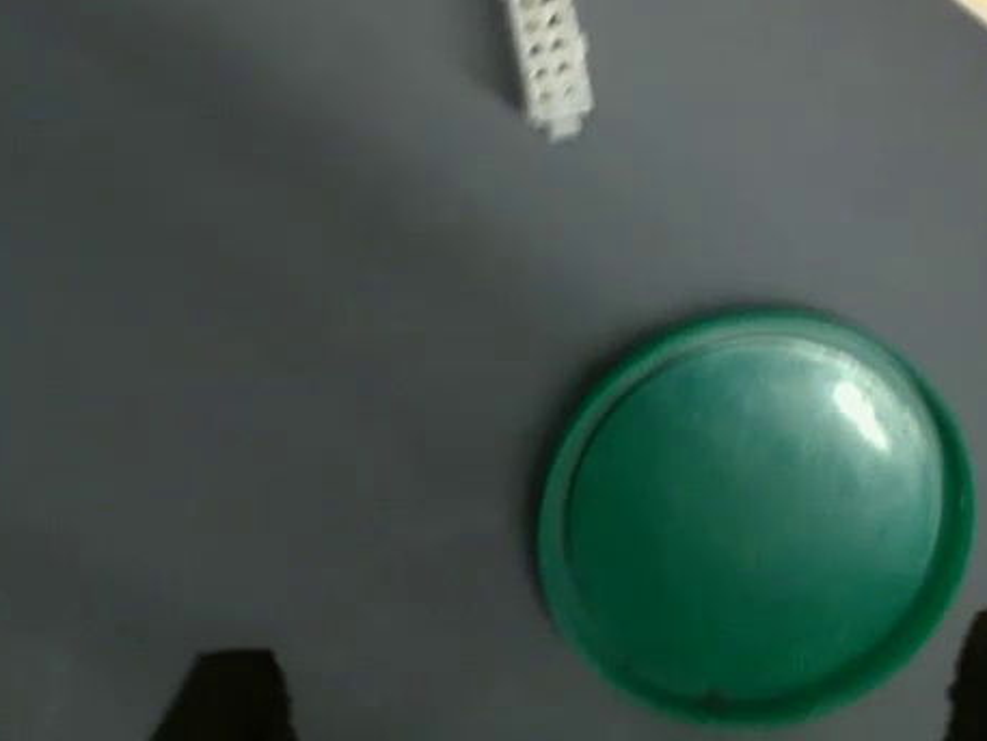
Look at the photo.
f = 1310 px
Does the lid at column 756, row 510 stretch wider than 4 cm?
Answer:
Yes
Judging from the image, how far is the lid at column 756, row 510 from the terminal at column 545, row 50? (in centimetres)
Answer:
10.5 cm
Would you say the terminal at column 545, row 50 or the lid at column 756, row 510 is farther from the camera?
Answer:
The lid
